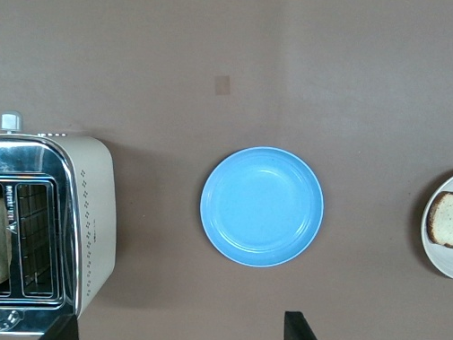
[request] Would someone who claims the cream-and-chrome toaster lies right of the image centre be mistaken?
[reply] yes
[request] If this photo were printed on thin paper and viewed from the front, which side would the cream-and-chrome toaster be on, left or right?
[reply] left
